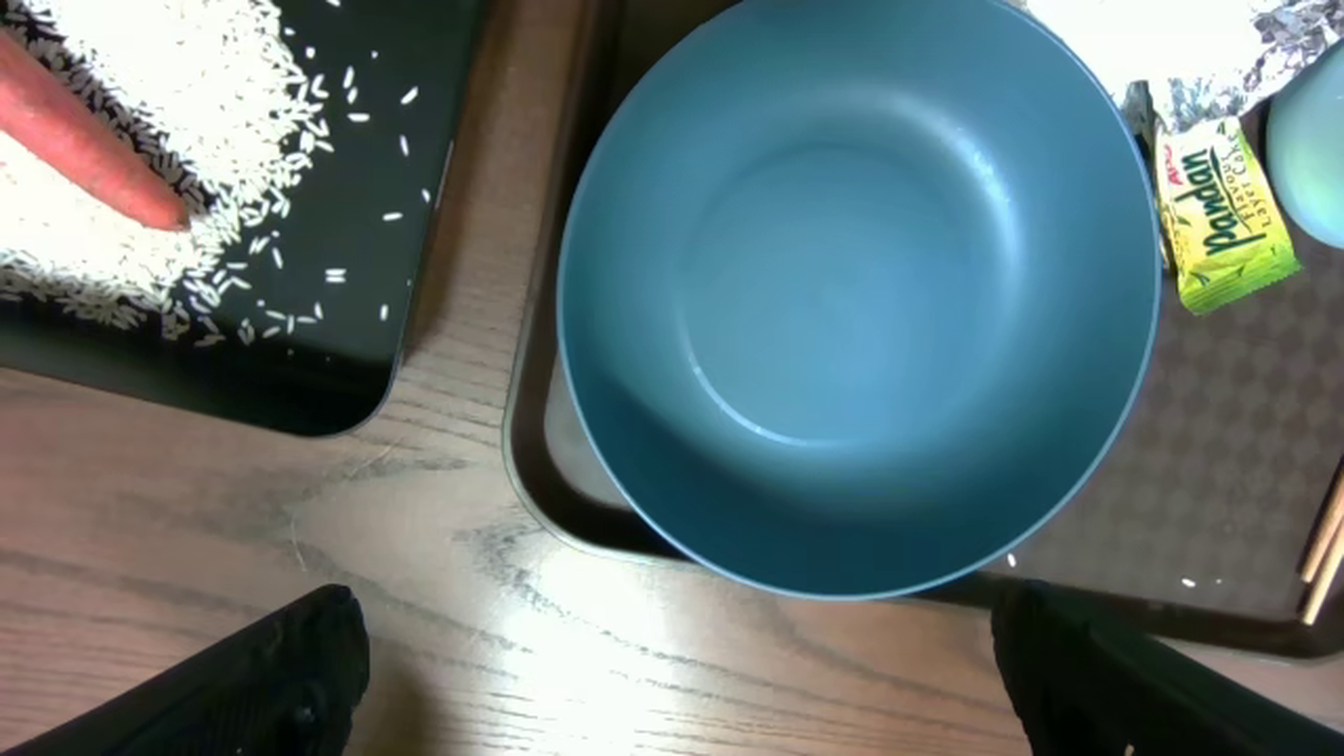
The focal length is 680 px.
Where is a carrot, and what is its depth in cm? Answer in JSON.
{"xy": [49, 122], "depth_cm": 20.7}
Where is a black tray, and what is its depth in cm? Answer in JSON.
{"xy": [1198, 505], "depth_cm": 30.2}
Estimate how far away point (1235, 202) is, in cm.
26.3
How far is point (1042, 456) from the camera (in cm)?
25.1
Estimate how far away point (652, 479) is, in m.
0.238
